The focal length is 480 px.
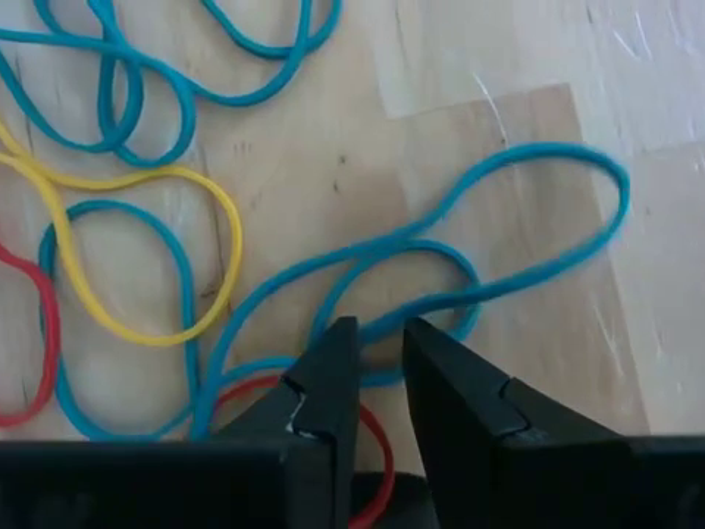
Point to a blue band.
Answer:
[466,263]

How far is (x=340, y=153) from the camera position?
0.109 metres

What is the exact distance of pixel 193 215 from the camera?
0.358 ft

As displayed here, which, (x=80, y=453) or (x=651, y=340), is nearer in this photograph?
(x=80, y=453)

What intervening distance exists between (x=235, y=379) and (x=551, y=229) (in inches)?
3.11

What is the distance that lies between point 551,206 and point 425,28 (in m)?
0.050

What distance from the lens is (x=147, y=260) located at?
109 millimetres

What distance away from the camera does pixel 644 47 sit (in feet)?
0.355

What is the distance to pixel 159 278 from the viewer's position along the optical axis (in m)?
0.109

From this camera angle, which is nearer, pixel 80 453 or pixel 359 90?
pixel 80 453

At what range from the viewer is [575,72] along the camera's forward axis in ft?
0.355

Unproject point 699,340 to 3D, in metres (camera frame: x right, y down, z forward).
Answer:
(0.078, 0.017, 0.108)

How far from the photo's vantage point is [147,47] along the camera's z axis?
0.110 m

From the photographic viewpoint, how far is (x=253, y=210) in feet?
0.358

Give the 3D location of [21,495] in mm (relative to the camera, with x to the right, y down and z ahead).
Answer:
(-24, 17, 34)

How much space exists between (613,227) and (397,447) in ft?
0.228

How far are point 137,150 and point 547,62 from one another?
0.314 ft
